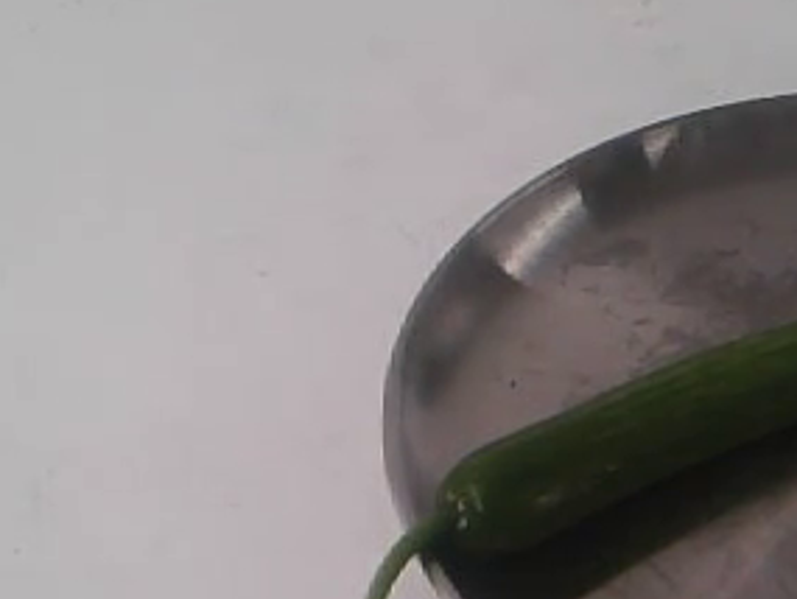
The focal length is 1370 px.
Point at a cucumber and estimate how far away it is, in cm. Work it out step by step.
Pixel: (694, 410)
Opposite edges: (596, 397), (644, 489)
Apparent span = √((644 − 596)² + (489 − 397)²) = 104 px
True span ≈ 2.3 cm
Distance from the camera = focal length × true span ÷ apparent span = 1370 × 2.3 ÷ 104 = 30.3 cm
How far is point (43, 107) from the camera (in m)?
0.499
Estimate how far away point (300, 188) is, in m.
0.443
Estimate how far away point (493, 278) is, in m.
0.374
